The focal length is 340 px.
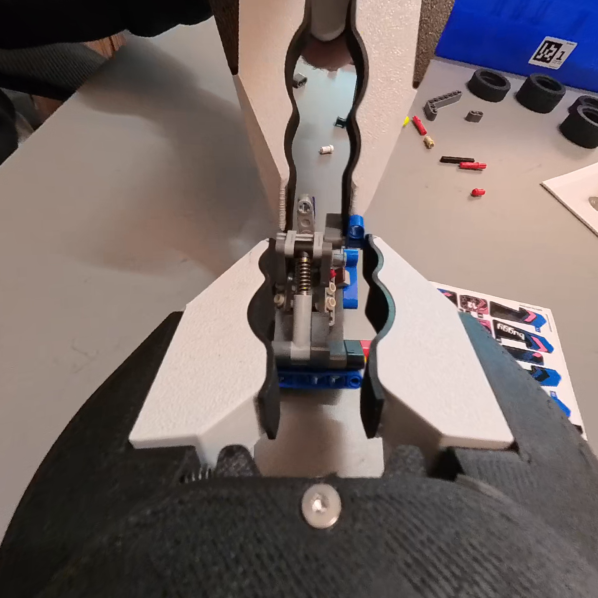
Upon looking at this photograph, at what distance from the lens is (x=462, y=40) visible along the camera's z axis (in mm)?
352

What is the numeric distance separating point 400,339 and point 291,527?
1.86 inches

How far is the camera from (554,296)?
21.9cm

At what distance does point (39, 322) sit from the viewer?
171mm

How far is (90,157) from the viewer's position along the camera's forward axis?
8.85 inches

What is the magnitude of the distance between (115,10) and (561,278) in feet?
1.176

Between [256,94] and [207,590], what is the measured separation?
5.54 inches

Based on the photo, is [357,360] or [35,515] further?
[357,360]

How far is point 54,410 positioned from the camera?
155 millimetres

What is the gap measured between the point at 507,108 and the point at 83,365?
1.439 ft

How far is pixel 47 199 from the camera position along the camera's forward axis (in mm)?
205

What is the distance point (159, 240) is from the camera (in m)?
0.201

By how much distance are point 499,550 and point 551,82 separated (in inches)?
18.79

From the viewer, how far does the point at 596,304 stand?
0.220m

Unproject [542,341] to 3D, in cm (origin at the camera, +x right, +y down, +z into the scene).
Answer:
(15.1, 2.5, 20.0)

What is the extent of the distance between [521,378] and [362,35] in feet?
0.417

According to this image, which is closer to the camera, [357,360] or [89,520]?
[89,520]

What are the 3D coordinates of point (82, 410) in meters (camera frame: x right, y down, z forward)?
(-0.042, 0.021, 0.072)

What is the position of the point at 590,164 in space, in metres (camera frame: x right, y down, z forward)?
(0.283, -0.131, 0.296)

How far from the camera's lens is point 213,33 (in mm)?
323
